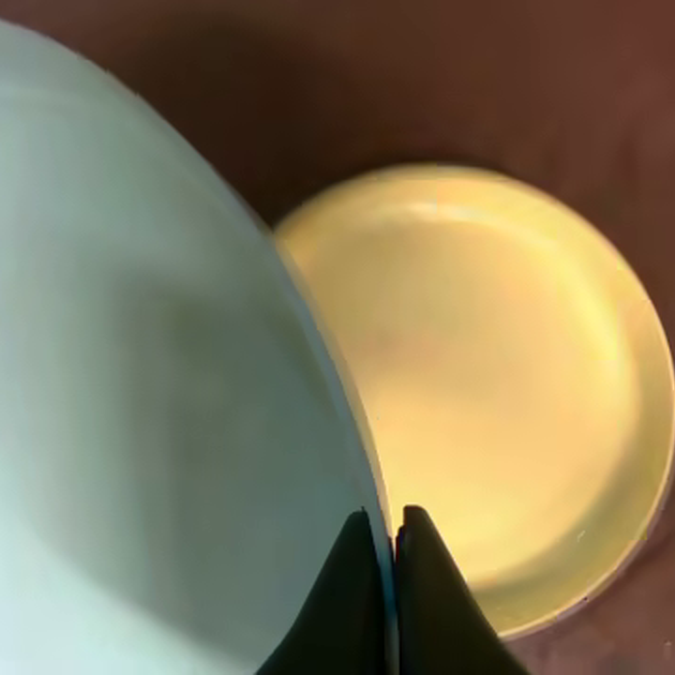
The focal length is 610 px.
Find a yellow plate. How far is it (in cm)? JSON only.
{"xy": [479, 299], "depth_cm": 27.5}
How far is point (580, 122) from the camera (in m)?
0.295
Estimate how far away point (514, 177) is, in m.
0.288
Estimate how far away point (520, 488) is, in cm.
26.1
